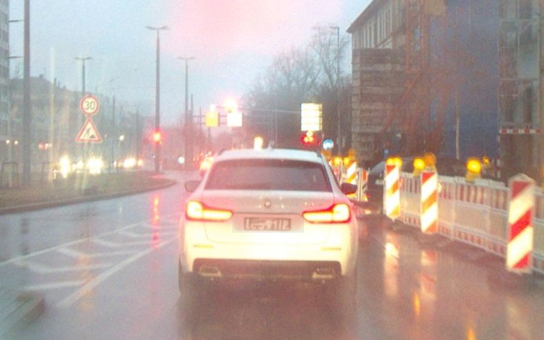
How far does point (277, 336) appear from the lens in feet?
34.0

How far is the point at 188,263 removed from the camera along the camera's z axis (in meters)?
10.4

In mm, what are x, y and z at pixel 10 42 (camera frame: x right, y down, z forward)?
(-7744, -3584, 32886)

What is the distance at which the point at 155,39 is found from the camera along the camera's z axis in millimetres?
33630

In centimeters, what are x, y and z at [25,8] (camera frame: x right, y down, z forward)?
(-732, -457, 3292)

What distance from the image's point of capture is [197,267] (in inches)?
409

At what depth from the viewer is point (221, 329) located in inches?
407

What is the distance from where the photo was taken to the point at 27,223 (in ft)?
109

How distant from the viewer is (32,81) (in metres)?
33.2

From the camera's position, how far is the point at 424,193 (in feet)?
64.6

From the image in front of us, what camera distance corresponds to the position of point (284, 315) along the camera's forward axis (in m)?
10.3
